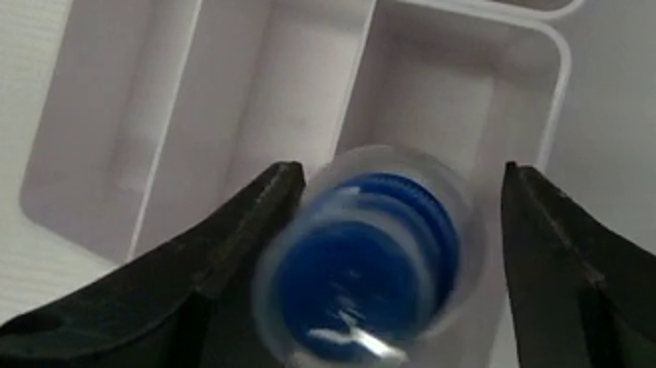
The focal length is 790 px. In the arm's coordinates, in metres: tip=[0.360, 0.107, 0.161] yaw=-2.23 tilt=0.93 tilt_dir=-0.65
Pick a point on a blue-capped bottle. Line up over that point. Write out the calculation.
Blue-capped bottle: pixel (376, 263)
Spot straight below the gripper: (399, 182)
Gap right in the picture ≈ -0.001 m
Gap up in the picture ≈ -0.008 m
Picture right, in the arm's axes = (cos(yaw), sin(yaw)) = (cos(-2.23), sin(-2.23)) = (-0.612, -0.790)
Picture up, in the arm's axes = (-sin(yaw), cos(yaw)) = (0.790, -0.612)
Move = gap right * picture right + gap up * picture up = -0.001 * (-0.612, -0.790) + (-0.008) * (0.790, -0.612) = (-0.006, 0.006) m
New position = tip + move = (0.360, 0.107) + (-0.006, 0.006) = (0.354, 0.113) m
Length of the move = sqrt((-0.006)^2 + 0.006^2) = 0.008 m
Lined up before the move (within 0.02 m)? 0.008 < 0.02, so yes
